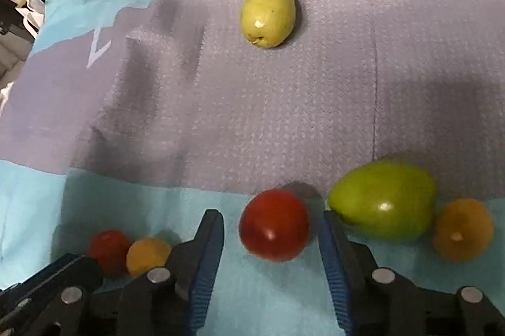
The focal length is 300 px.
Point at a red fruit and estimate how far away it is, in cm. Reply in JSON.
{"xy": [274, 224], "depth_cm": 11.9}
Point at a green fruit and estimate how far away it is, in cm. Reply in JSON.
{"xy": [382, 209], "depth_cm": 10.5}
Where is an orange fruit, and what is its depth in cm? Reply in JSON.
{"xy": [463, 229], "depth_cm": 9.5}
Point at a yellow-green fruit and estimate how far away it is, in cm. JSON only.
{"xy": [267, 14], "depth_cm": 16.7}
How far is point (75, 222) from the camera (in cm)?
15.4
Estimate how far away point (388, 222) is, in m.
0.104
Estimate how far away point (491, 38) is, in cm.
12.8
